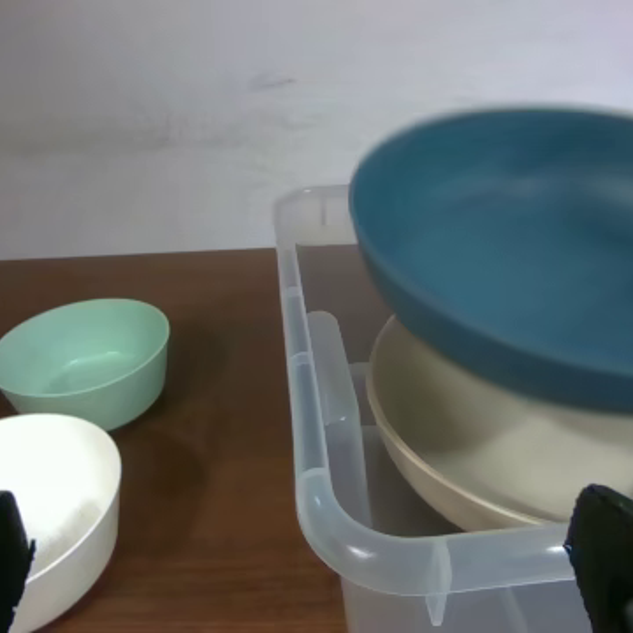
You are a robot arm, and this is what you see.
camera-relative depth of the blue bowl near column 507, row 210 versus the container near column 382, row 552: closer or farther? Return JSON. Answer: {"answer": "farther"}
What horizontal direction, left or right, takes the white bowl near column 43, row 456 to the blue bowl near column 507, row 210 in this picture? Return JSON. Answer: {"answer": "right"}
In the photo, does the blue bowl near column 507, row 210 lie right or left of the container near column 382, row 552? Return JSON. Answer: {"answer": "right"}
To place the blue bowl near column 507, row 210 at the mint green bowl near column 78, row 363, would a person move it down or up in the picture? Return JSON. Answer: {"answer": "down"}
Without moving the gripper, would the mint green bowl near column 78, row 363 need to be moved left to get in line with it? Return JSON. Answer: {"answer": false}
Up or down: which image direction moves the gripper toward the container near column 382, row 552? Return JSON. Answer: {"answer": "down"}
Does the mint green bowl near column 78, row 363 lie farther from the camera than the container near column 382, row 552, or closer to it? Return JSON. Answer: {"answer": "farther"}
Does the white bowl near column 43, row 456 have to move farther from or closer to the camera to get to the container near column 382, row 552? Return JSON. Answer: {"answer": "closer"}
